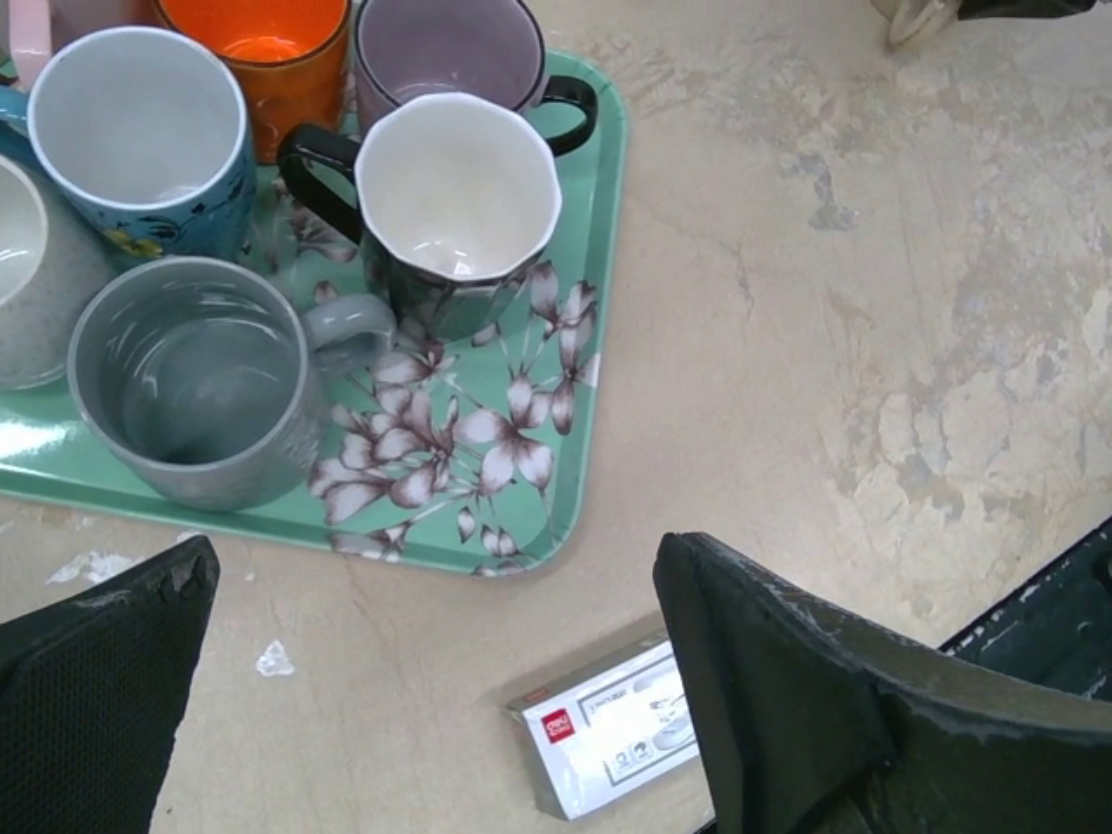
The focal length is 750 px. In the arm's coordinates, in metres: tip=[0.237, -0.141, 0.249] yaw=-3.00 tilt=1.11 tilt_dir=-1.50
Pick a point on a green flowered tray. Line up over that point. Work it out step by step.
Green flowered tray: pixel (441, 488)
Where the gripper would land: (400, 599)
Gap right in the image ~ 0.018 m
Gap up in the image ~ 0.056 m
Image right, in the arm's axes = (cos(yaw), sin(yaw)) = (cos(-3.00), sin(-3.00)) = (-0.990, -0.141)
Image up, in the arm's axes = (-sin(yaw), cos(yaw)) = (0.141, -0.990)
Move = gap right * image right + gap up * image up = 0.018 * (-0.990, -0.141) + 0.056 * (0.141, -0.990) = (-0.010, -0.058) m
Target = tip + move = (0.237, -0.141) + (-0.010, -0.058) = (0.227, -0.199) m
Distance to move = sqrt((-0.010)**2 + (-0.058)**2) = 0.059 m
Lined up before moving (within 0.02 m)? 0.059 >= 0.02, so no
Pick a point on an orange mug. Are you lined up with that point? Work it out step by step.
Orange mug: pixel (277, 39)
Where the gripper would land: (400, 599)
Gap right in the image ~ -0.082 m
Gap up in the image ~ 0.303 m
Image right, in the arm's axes = (cos(yaw), sin(yaw)) = (cos(-3.00), sin(-3.00)) = (-0.990, -0.141)
Image up, in the arm's axes = (-sin(yaw), cos(yaw)) = (0.141, -0.990)
Move = gap right * image right + gap up * image up = -0.082 * (-0.990, -0.141) + 0.303 * (0.141, -0.990) = (0.124, -0.288) m
Target = tip + move = (0.237, -0.141) + (0.124, -0.288) = (0.361, -0.429) m
Distance to move = sqrt(0.124**2 + (-0.288)**2) = 0.314 m
Lined up (within 0.02 m)? 0.314 >= 0.02, so no
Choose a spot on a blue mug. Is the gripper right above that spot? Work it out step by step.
Blue mug: pixel (129, 122)
Where the gripper would land: (400, 599)
Gap right in the image ~ -0.125 m
Gap up in the image ~ 0.187 m
Image right, in the arm's axes = (cos(yaw), sin(yaw)) = (cos(-3.00), sin(-3.00)) = (-0.990, -0.141)
Image up, in the arm's axes = (-sin(yaw), cos(yaw)) = (0.141, -0.990)
Move = gap right * image right + gap up * image up = -0.125 * (-0.990, -0.141) + 0.187 * (0.141, -0.990) = (0.150, -0.168) m
Target = tip + move = (0.237, -0.141) + (0.150, -0.168) = (0.387, -0.309) m
Distance to move = sqrt(0.150**2 + (-0.168)**2) = 0.225 m
Lined up (within 0.02 m)? 0.225 >= 0.02, so no
